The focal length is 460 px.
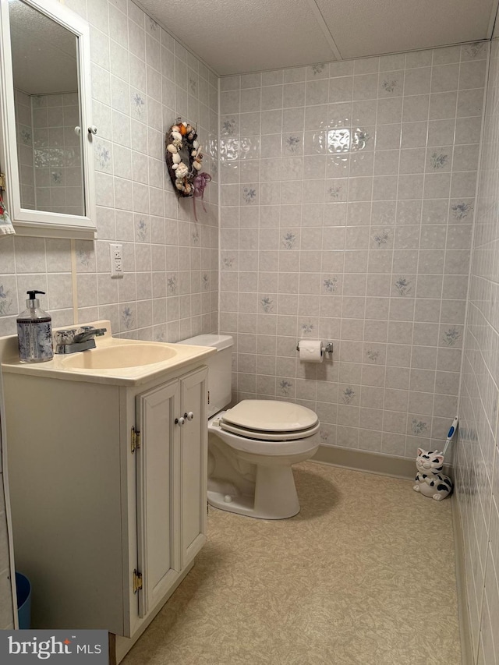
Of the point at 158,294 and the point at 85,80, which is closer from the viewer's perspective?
the point at 85,80

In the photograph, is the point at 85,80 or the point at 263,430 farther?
the point at 263,430

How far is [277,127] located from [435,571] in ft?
7.55

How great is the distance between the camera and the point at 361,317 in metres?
2.57

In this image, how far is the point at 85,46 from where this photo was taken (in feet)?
5.25

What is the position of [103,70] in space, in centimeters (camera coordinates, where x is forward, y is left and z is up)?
(173, 54, 98)

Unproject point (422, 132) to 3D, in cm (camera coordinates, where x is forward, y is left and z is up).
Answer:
(234, -87, 101)

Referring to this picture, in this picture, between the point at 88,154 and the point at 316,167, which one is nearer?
the point at 88,154

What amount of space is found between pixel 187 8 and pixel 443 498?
256 centimetres

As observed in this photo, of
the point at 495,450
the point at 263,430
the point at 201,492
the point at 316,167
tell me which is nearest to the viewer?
the point at 495,450

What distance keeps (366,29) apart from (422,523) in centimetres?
227

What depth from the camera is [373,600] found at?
5.39ft

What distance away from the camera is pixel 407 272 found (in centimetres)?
245

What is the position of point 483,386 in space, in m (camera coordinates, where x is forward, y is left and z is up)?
(1.43, -0.72, -0.17)

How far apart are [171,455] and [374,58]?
219 cm

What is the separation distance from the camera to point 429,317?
244cm

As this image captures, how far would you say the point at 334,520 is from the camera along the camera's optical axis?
7.05 feet

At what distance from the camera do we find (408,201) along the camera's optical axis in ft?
7.89

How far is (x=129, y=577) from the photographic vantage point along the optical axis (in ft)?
4.28

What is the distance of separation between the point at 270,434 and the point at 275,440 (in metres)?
0.03

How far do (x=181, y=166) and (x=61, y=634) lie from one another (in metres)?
1.86

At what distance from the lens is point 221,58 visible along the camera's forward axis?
95.8 inches

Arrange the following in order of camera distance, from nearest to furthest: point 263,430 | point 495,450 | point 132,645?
point 495,450 < point 132,645 < point 263,430
